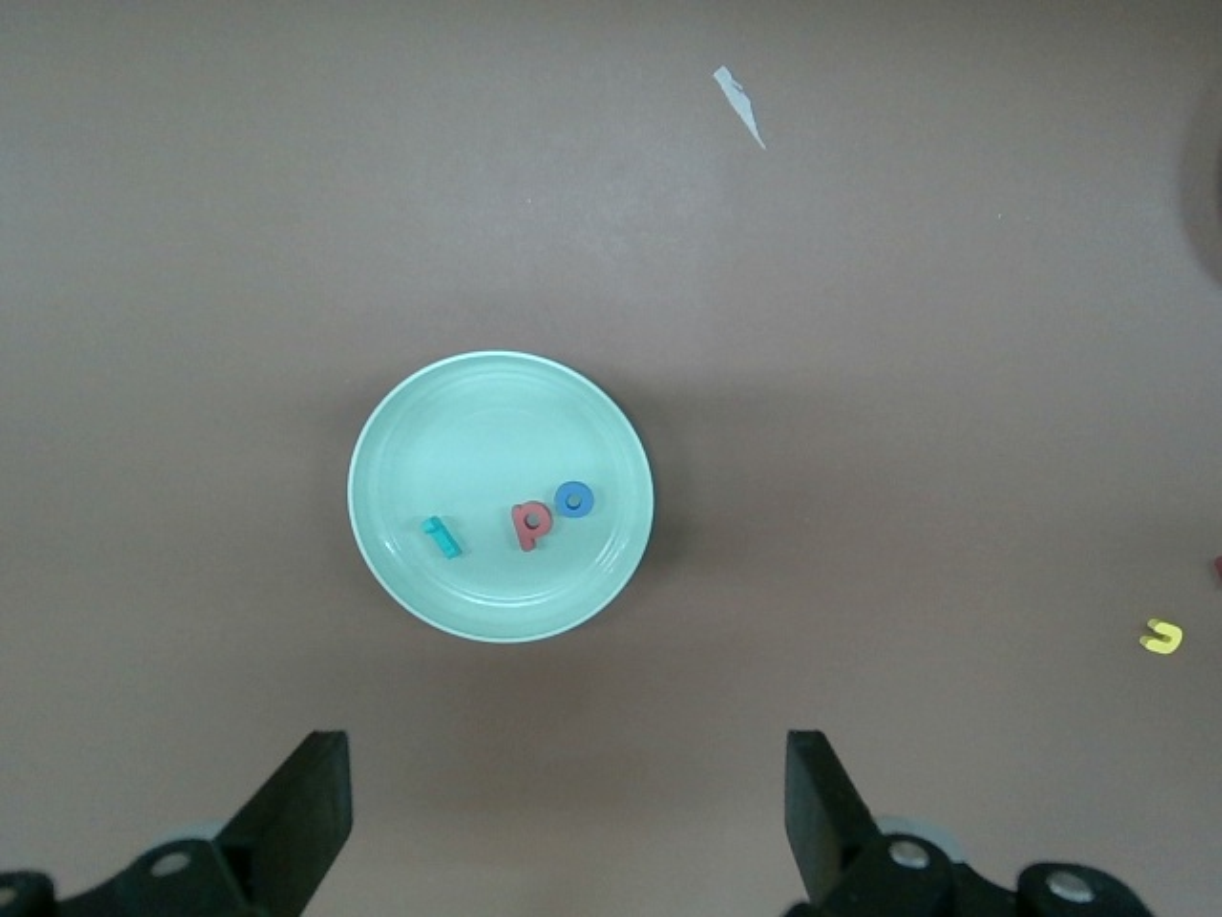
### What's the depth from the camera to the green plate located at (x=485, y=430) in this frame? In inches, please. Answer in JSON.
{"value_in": 19.4}

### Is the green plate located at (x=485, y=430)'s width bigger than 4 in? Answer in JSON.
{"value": true}

